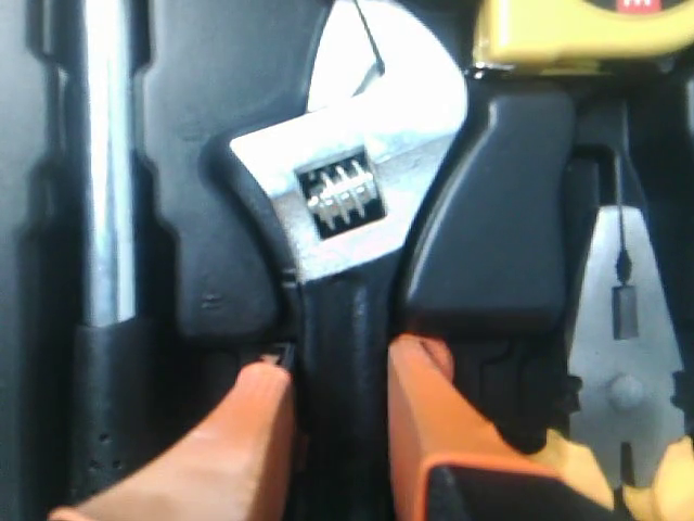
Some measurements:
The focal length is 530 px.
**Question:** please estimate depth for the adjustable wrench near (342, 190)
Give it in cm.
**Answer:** Around 11.2 cm.

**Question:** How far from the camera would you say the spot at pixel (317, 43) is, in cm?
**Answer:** Around 11.2 cm.

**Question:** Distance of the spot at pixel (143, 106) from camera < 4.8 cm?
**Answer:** No.

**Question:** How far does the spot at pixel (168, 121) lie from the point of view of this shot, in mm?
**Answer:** Around 111 mm.

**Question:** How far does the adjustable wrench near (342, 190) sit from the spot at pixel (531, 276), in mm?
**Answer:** Around 44 mm.

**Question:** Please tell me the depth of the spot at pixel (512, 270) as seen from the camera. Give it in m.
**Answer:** Around 0.113 m.

